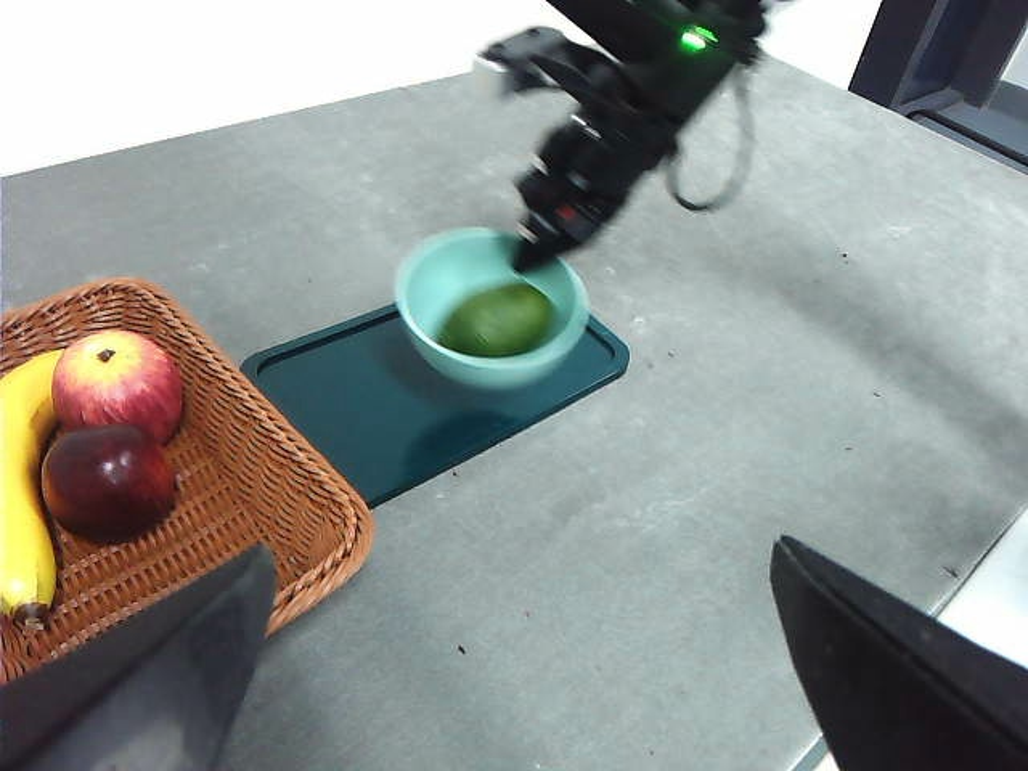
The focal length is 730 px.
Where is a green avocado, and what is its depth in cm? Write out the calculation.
Pixel: (497, 320)
Edge pixels: (445, 320), (553, 320)
Size in the image = 553 - 445 = 108 px
Physical size: about 7.5 cm
Depth = focal length * physical size / size in the image = 730 * 7.5 / 108 = 50.7 cm
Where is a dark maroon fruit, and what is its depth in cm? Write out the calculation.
Pixel: (106, 481)
Edge pixels: (108, 426), (108, 542)
Size in the image = 542 - 426 = 116 px
Physical size: about 6.4 cm
Depth = focal length * physical size / size in the image = 730 * 6.4 / 116 = 40.3 cm
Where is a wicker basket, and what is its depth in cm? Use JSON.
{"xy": [257, 482], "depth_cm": 43.2}
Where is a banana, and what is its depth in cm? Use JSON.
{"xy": [20, 482], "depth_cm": 39.6}
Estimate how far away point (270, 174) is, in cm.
71.9
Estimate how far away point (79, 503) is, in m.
0.383
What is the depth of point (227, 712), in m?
0.107
